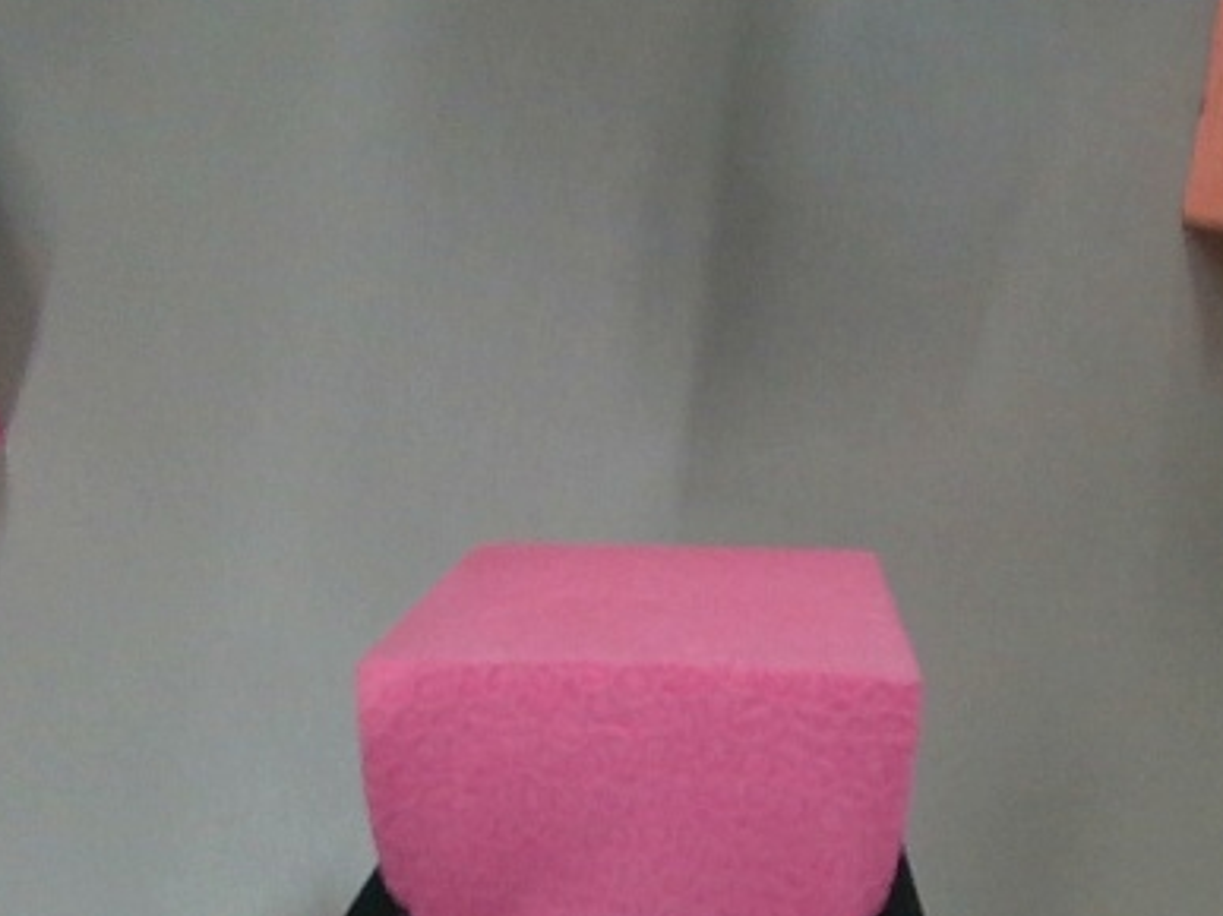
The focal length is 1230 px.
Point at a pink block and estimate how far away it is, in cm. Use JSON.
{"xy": [639, 750], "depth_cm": 12.8}
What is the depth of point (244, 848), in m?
0.31
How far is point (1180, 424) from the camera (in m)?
0.30
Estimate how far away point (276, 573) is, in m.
0.30
